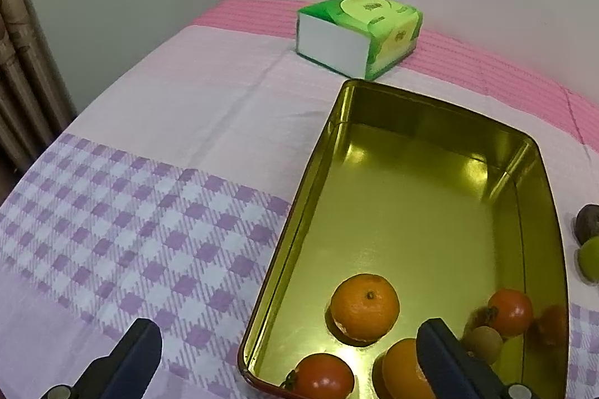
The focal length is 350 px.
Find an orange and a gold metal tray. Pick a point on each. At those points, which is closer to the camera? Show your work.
Orange: at (363, 307), depth ≈ 17.5 cm
Gold metal tray: at (425, 194), depth ≈ 25.4 cm
Comparison: 17.5 < 25.4
Closer to the camera: orange
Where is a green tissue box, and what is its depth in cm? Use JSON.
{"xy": [361, 33], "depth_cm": 29.4}
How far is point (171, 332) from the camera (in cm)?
19.2
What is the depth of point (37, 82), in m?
0.754
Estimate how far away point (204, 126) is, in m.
0.291
